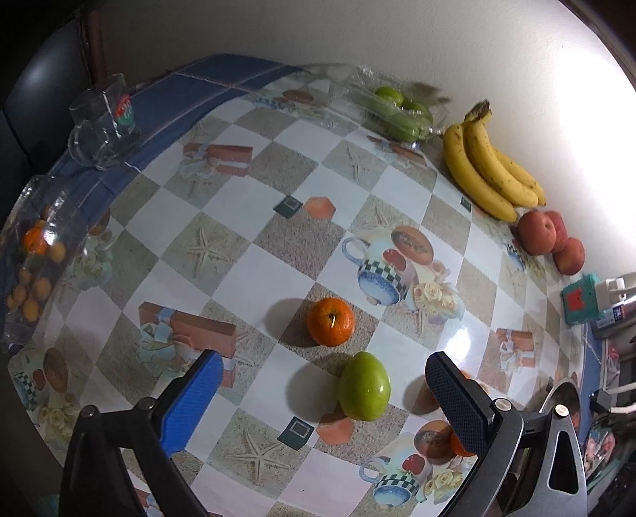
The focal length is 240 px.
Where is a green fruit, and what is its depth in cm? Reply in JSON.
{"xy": [365, 385], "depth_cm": 15.6}
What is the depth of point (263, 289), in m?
0.200
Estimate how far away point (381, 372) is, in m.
0.164
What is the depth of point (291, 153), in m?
0.255
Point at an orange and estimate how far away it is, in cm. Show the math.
Pixel: (330, 320)
Edges: (309, 333), (352, 311)
Apparent size = √((352 − 309)² + (333 − 311)²) = 48 px
Real size ≈ 3.6 cm
Distance = focal length × real size ÷ apparent size = 240 × 3.6 ÷ 48 = 18.0 cm
